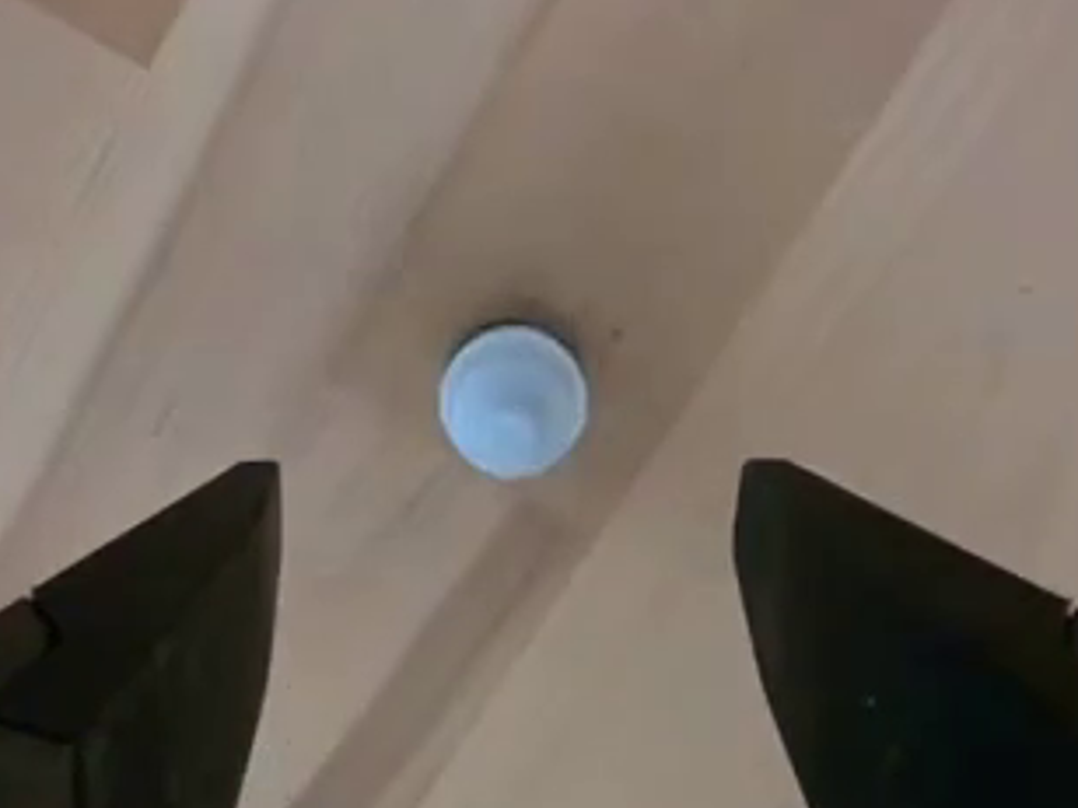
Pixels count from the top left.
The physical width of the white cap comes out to 0.020 m.
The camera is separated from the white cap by 0.148 m.
